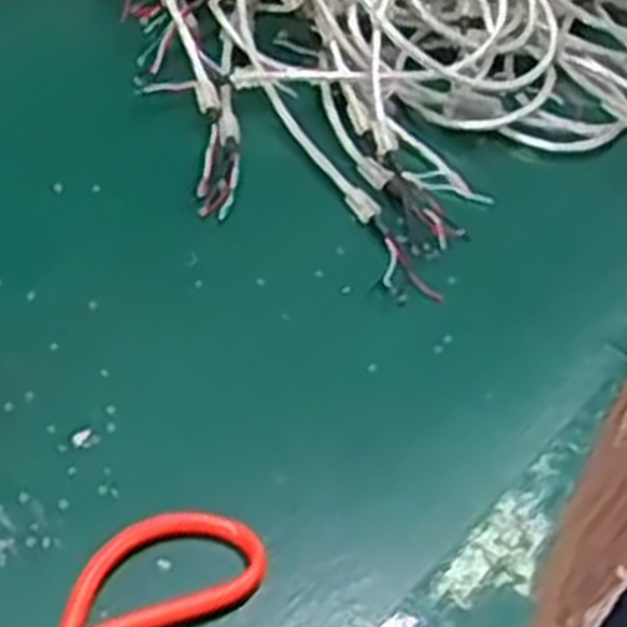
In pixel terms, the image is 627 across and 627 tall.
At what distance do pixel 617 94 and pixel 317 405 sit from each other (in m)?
0.264

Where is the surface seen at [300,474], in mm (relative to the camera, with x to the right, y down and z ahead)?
(-5, 58, 440)

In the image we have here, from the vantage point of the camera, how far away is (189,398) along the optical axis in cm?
45.5

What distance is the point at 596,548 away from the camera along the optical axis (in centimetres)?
44.6

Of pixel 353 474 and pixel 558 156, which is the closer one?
pixel 353 474

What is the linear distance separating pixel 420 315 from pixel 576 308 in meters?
0.069

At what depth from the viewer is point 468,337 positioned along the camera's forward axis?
19.69 inches

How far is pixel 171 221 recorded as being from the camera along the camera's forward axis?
0.516 metres

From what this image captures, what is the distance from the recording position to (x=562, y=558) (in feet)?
1.446

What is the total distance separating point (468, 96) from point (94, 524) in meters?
0.289

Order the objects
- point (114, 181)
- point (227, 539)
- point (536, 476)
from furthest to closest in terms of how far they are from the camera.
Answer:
point (114, 181) > point (536, 476) > point (227, 539)

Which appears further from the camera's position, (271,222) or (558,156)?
(558,156)

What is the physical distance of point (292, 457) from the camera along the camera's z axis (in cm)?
44.5

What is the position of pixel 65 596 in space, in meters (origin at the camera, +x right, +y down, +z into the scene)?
(-0.081, 0.092, 0.390)

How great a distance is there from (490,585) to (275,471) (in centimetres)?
8.2

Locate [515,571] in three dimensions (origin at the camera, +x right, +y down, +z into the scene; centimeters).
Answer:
(6.8, 8.7, 43.2)

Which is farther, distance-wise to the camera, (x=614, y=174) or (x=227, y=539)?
(x=614, y=174)

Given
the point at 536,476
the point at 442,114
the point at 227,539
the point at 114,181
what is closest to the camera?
the point at 227,539

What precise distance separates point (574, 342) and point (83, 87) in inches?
10.01

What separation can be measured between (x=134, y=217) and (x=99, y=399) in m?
0.103

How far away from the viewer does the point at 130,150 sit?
53.6 centimetres

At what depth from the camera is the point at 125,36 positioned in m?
0.582

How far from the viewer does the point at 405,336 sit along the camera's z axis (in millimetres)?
498
